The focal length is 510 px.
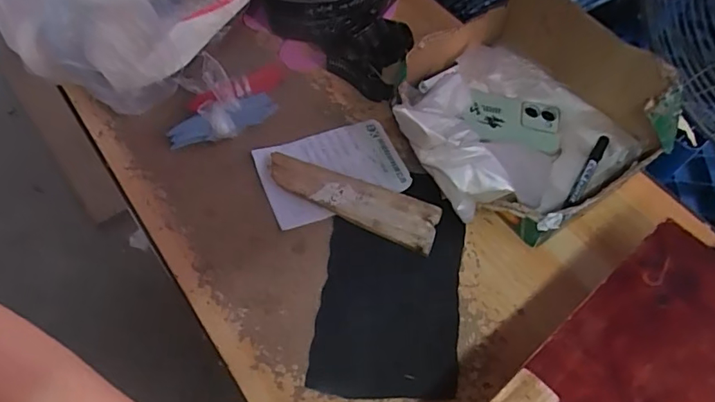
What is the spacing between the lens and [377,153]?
713 millimetres

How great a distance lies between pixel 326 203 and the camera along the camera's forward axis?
65.0cm

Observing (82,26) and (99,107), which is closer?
(82,26)

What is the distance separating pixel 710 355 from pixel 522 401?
0.17m

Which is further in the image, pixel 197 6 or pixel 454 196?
pixel 197 6

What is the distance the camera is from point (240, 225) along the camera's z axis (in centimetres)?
64.1

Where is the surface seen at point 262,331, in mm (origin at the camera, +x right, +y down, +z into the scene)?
(-107, 146, 572)

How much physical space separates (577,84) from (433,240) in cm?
31.3

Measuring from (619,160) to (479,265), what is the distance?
23.1cm

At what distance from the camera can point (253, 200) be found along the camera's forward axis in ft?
2.18

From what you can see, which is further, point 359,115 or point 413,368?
point 359,115

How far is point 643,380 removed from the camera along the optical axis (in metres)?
0.40

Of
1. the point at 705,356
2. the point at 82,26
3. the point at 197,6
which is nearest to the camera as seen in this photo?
the point at 705,356

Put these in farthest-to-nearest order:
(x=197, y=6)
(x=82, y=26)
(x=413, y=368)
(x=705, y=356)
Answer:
1. (x=197, y=6)
2. (x=82, y=26)
3. (x=413, y=368)
4. (x=705, y=356)

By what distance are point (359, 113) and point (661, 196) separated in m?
0.43

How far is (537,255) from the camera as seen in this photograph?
64.1cm

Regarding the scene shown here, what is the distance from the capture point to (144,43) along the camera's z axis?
66.2 centimetres

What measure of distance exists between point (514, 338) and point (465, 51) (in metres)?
0.42

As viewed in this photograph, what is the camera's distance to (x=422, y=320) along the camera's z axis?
1.930ft

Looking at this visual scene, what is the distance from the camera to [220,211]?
0.65m

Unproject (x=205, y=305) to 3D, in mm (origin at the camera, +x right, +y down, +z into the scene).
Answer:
(-175, 120, 586)

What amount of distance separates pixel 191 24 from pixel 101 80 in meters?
0.14

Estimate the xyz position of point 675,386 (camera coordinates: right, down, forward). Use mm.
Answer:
(249, 146, 399)
